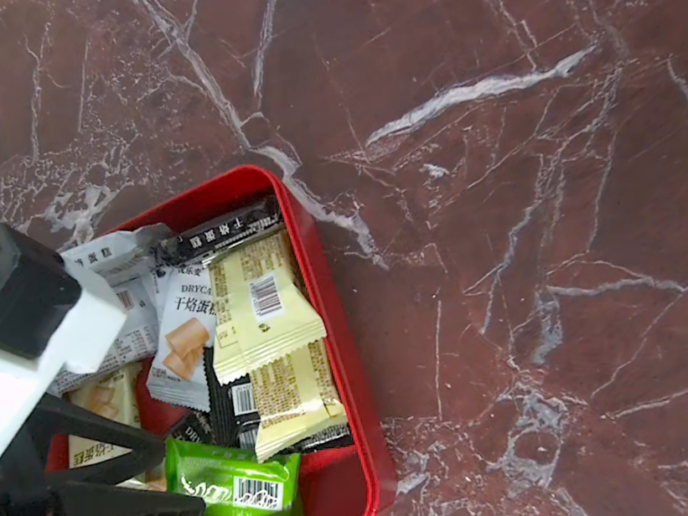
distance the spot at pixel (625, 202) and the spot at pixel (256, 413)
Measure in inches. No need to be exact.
That's roughly 9 inches.

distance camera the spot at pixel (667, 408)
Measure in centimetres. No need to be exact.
Roughly 28 centimetres.

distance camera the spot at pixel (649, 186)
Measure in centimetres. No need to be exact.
That's 31 centimetres.

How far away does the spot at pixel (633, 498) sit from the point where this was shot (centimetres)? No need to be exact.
27 centimetres, roughly.

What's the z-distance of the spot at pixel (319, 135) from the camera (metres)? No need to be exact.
Its depth is about 0.36 metres.

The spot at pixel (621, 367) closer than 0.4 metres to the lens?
Yes.

